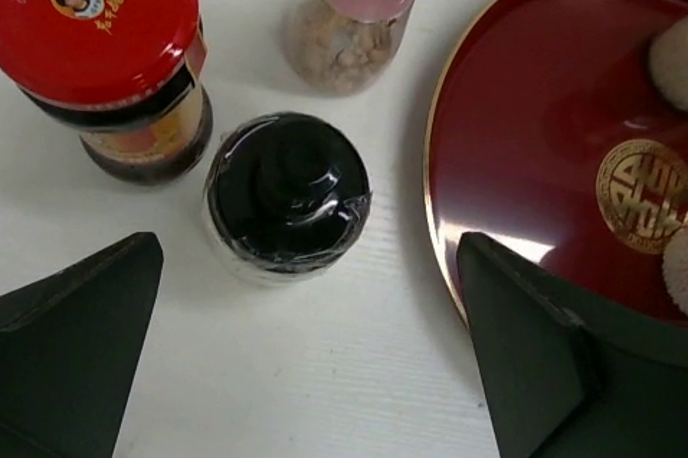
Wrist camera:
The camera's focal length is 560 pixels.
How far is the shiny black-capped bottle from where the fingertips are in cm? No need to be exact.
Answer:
2 centimetres
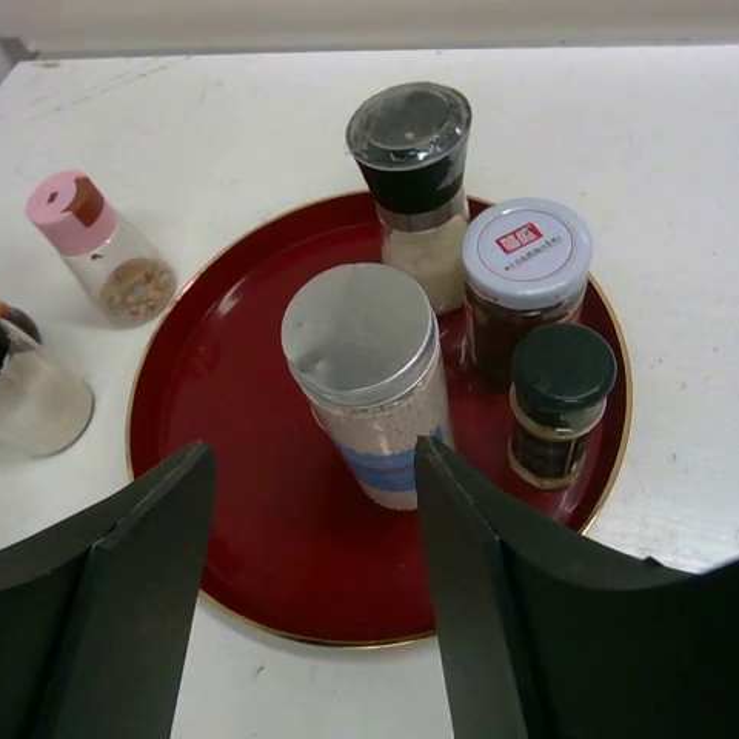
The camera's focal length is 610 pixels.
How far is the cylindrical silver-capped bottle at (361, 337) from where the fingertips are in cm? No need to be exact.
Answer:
8 centimetres
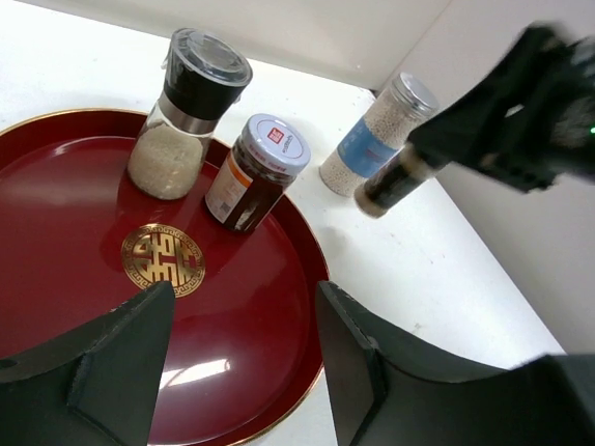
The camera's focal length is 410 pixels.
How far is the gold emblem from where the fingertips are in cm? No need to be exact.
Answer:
19 centimetres
